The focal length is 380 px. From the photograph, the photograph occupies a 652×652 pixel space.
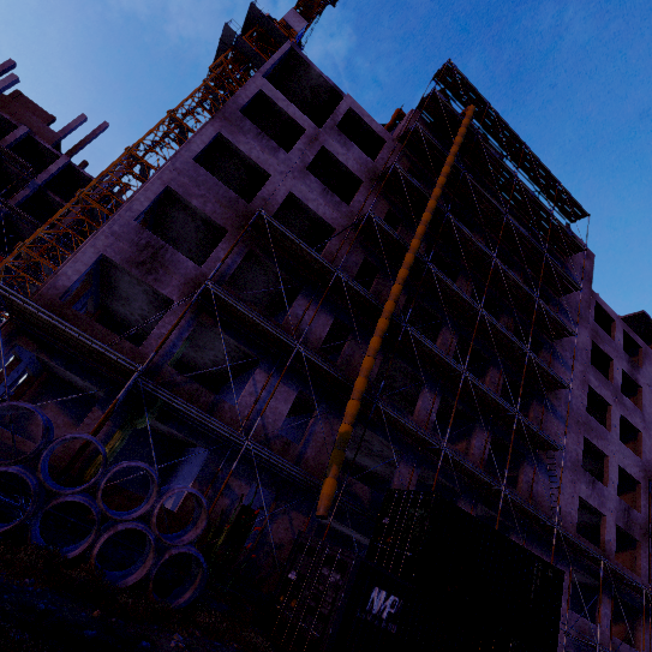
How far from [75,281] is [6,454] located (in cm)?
566

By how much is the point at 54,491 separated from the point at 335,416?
1074cm

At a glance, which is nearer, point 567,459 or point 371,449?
point 371,449

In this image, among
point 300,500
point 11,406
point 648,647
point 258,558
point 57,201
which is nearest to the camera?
point 11,406

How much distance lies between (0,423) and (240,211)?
14373 millimetres

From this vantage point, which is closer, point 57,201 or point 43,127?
point 57,201

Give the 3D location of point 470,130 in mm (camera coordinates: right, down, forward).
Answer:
(9313, -12650, 25728)

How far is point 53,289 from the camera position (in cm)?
1243

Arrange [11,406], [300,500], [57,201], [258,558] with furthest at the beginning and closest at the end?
1. [57,201]
2. [300,500]
3. [258,558]
4. [11,406]

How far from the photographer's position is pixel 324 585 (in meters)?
9.29

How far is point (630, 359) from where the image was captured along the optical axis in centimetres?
3163

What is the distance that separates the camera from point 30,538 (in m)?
6.86

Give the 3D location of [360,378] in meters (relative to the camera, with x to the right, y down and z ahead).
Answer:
(1.29, 2.00, 14.39)

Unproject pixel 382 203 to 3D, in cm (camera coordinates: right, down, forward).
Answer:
(312, -679, 2179)

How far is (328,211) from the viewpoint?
1955 centimetres

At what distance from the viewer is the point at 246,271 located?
19183 millimetres

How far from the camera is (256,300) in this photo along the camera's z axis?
2107 centimetres

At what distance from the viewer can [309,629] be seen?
8791mm

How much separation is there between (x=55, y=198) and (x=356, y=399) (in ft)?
122

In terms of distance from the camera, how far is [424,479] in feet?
69.6

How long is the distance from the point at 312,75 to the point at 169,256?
15.1 metres

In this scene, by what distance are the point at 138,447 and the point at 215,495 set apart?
27.6 feet
